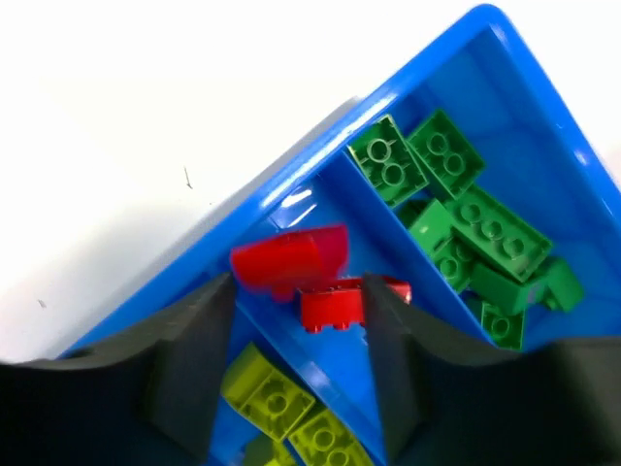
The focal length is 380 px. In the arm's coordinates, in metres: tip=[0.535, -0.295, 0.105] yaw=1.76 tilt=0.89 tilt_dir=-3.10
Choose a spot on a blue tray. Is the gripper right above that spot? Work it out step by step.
Blue tray: at (477, 73)
Where the gripper would land: (277, 264)
Gap right in the picture: about 0.094 m
Gap up in the picture: about 0.097 m
Picture right, in the arm's axes = (cos(yaw), sin(yaw)) = (cos(1.76), sin(1.76)) = (-0.188, 0.982)
Picture up, in the arm's axes = (-sin(yaw), cos(yaw)) = (-0.982, -0.188)
Move = gap right * picture right + gap up * picture up = 0.094 * (-0.188, 0.982) + 0.097 * (-0.982, -0.188) = (-0.113, 0.074) m
Target = tip + move = (0.535, -0.295) + (-0.113, 0.074) = (0.422, -0.221) m
Distance to move = sqrt((-0.113)^2 + 0.074^2) = 0.135 m
Lined up (within 0.02 m)? 0.135 >= 0.02, so no
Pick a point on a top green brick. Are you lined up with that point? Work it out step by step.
Top green brick: at (451, 162)
Where the gripper would land: (277, 264)
Gap right in the picture: about 0.103 m
Gap up in the picture: about 0.061 m
Picture right, in the arm's axes = (cos(yaw), sin(yaw)) = (cos(1.76), sin(1.76)) = (-0.188, 0.982)
Picture up, in the arm's axes = (-sin(yaw), cos(yaw)) = (-0.982, -0.188)
Move = gap right * picture right + gap up * picture up = 0.103 * (-0.188, 0.982) + 0.061 * (-0.982, -0.188) = (-0.079, 0.090) m
Target = tip + move = (0.535, -0.295) + (-0.079, 0.090) = (0.456, -0.205) m
Distance to move = sqrt((-0.079)^2 + 0.090^2) = 0.120 m
Lined up (within 0.02 m)? 0.120 >= 0.02, so no
